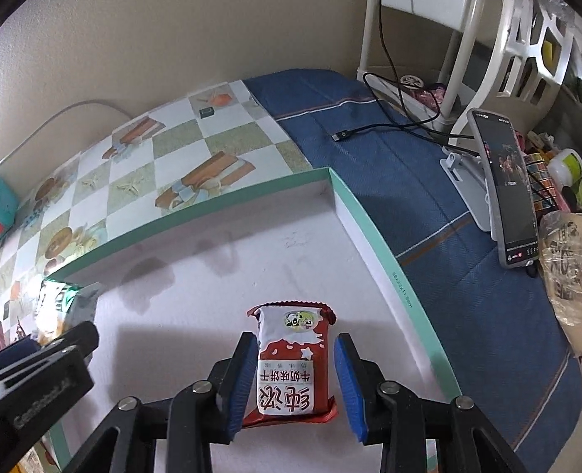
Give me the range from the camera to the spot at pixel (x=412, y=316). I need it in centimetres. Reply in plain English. Along the camera's viewing axis, the spot at pixel (x=412, y=316) is 15.0 centimetres out.
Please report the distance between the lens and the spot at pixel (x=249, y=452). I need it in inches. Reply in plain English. The spot at pixel (x=249, y=452) appears at a camera distance of 4.6 inches.
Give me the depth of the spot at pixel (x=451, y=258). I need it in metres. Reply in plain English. From where the picture was taken, the spot at pixel (x=451, y=258) is about 0.196 metres away.
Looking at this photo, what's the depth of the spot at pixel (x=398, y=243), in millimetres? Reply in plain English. Measured from the camera, the spot at pixel (x=398, y=243) is 204 millimetres away.
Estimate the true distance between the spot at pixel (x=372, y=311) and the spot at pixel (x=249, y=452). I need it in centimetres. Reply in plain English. The distance of the spot at pixel (x=372, y=311) from the spot at pixel (x=249, y=452) is about 13.0 centimetres.
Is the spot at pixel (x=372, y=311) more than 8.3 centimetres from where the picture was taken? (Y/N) Y.
